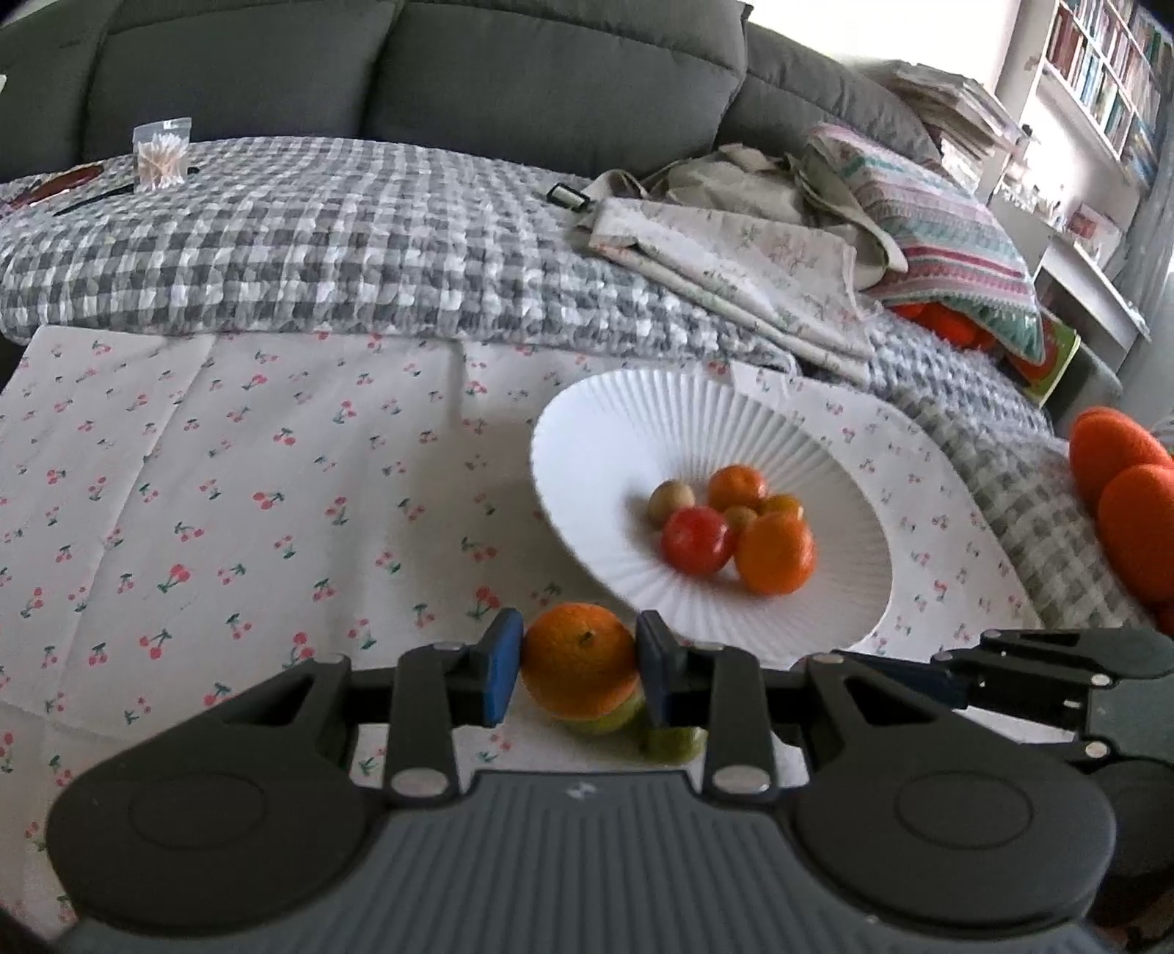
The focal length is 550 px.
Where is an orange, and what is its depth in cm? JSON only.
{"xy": [577, 650], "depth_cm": 13.3}
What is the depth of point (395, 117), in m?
0.669
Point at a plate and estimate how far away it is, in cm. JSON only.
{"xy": [621, 432], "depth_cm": 32.1}
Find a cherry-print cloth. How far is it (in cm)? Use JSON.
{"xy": [218, 511], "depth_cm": 23.6}
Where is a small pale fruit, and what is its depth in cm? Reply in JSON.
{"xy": [674, 494], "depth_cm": 29.0}
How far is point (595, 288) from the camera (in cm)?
42.4
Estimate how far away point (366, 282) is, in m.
0.359
